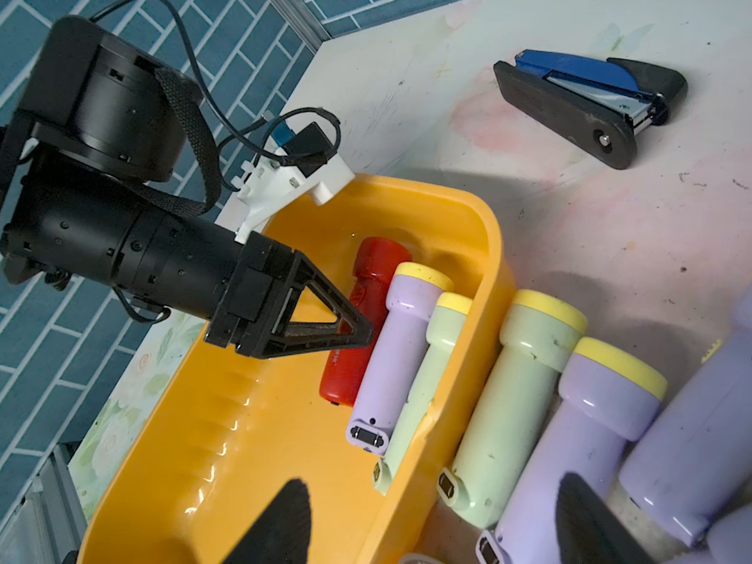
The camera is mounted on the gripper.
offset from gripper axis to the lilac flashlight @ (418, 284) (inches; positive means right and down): (-0.2, 2.0)
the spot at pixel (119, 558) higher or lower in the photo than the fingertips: lower
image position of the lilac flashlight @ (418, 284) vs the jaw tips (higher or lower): higher
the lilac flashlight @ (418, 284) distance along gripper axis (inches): 7.1
